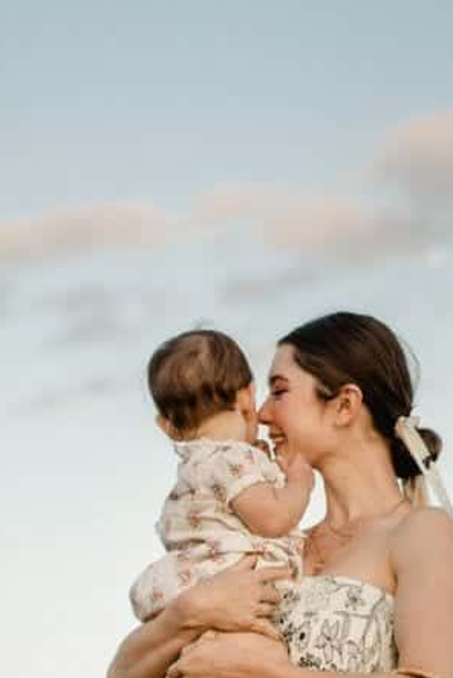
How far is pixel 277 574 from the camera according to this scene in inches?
162

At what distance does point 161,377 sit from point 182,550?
448mm

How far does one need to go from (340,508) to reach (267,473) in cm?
22

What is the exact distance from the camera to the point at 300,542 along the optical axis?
14.4ft

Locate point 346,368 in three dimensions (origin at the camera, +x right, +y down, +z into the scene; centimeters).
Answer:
(29, 7, 429)

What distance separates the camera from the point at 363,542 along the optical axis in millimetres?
4112

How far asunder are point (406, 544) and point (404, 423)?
0.41 metres

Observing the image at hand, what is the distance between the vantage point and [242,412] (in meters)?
4.60

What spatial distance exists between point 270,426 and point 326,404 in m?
0.18

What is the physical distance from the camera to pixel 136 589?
14.9 feet

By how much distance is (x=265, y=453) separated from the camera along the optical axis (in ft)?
14.8

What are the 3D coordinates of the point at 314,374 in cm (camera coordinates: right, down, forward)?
(21, 9, 430)

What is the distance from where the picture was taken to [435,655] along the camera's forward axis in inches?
145

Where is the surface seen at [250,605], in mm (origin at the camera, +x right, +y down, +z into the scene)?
(53, 596, 3957)

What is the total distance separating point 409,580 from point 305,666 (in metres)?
0.32

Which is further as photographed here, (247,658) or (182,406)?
(182,406)

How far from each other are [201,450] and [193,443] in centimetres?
7

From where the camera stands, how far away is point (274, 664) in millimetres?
3700

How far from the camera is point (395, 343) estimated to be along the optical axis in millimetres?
4384
